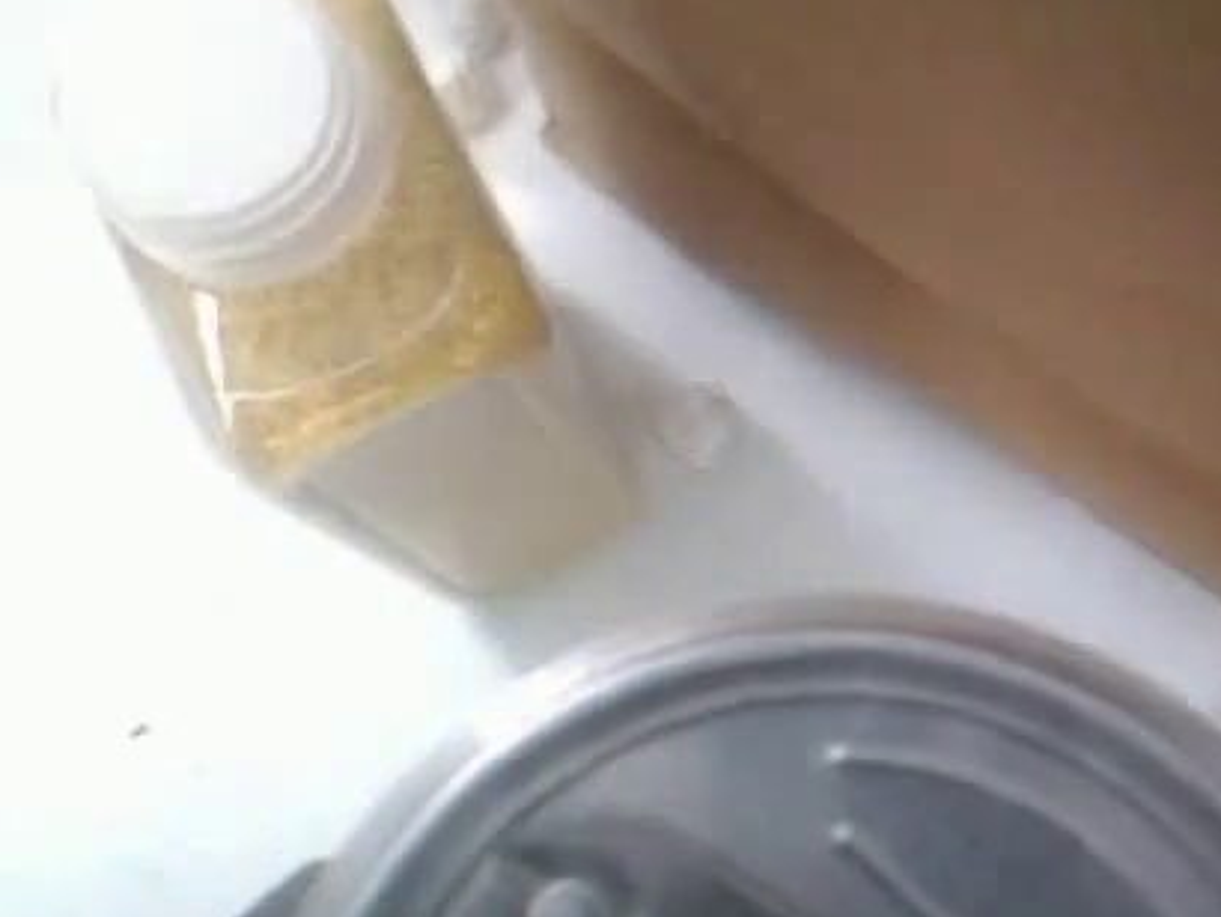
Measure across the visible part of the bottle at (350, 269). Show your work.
Physical span ≈ 5.3 cm
Endpoints: (175, 362), (486, 199)
Span in the image = √((486 − 175)² + (362 − 199)²) = 351 px
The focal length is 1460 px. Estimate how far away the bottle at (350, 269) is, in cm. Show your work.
Depth = focal length × physical span ÷ span in the image = 1460 × 5.3 ÷ 351 = 22.0 cm
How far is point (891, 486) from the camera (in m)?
0.35
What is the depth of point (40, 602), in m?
0.35
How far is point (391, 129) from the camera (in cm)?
22.1
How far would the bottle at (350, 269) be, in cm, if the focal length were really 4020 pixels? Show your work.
Depth = focal length × physical span ÷ span in the image = 4020 × 5.3 ÷ 351 = 60.7 cm
